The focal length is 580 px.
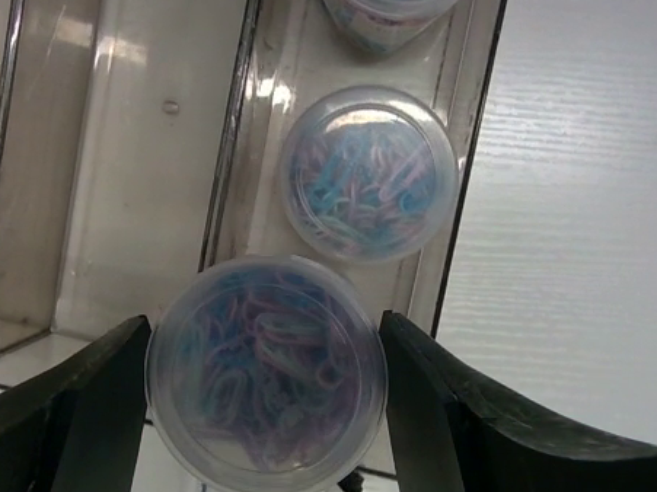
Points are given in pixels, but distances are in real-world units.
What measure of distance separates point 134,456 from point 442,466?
0.071m

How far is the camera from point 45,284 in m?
0.241

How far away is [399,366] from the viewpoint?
126 mm

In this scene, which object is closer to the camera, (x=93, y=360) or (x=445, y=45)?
(x=93, y=360)

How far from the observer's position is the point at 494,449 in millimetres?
70

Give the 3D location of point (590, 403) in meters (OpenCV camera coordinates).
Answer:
(0.110, 0.067, 0.249)

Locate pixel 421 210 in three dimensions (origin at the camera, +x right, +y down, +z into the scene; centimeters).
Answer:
(3.0, -1.1, 18.9)

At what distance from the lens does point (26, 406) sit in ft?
0.274

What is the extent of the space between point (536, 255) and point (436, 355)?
0.490 feet

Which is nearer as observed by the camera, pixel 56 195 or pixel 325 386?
pixel 325 386

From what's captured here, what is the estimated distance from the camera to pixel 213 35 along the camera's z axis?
9.46 inches

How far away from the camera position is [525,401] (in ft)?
0.302

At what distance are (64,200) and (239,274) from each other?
0.482 feet

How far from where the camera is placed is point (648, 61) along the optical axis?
0.240 m

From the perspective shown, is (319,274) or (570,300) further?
(570,300)

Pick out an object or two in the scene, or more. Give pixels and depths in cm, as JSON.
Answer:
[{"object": "round pot", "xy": [265, 377], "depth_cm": 13.7}]

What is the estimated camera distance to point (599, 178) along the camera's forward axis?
0.797ft

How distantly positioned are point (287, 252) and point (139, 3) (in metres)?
0.123
